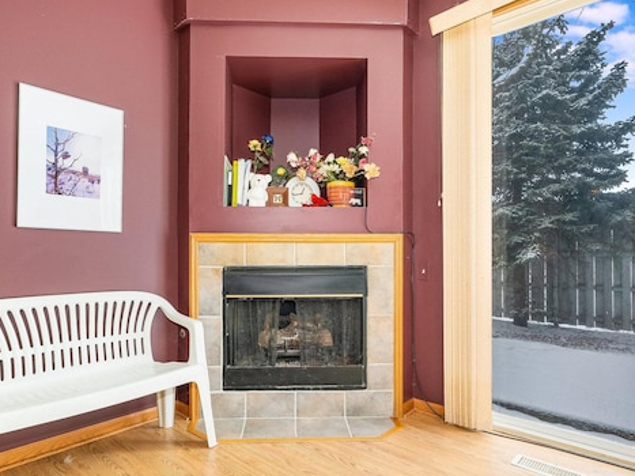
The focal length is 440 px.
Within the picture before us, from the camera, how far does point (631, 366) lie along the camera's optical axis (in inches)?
86.2

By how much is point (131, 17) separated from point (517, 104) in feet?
7.57

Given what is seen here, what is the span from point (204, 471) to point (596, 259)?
2199 mm

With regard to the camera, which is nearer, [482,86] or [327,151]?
[482,86]

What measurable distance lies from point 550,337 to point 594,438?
1.74ft

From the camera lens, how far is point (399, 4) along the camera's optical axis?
2685 mm

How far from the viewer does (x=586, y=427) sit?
2.33m

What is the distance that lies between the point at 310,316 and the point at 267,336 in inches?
11.6

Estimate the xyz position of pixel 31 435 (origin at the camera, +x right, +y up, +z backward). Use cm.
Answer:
(-142, -98, -207)

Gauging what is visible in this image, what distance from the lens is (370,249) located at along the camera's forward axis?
2.66 meters

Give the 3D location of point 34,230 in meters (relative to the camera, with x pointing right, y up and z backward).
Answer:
(-1.42, 0.04, -2.12)

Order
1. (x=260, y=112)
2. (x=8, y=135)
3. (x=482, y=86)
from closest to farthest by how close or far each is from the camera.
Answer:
(x=8, y=135) → (x=482, y=86) → (x=260, y=112)

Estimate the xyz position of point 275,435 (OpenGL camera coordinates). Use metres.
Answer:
(-0.23, -1.07, -2.32)

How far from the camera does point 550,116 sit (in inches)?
98.3

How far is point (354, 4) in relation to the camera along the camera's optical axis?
2661 mm

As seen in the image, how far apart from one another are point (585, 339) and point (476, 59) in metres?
1.63

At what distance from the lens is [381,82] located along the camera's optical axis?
8.94 feet

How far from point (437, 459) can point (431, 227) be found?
1334 mm

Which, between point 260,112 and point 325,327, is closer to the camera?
point 325,327

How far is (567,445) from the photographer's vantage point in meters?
2.28

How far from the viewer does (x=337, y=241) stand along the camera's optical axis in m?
2.63

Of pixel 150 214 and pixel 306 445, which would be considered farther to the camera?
pixel 150 214

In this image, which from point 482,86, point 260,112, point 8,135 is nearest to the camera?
point 8,135
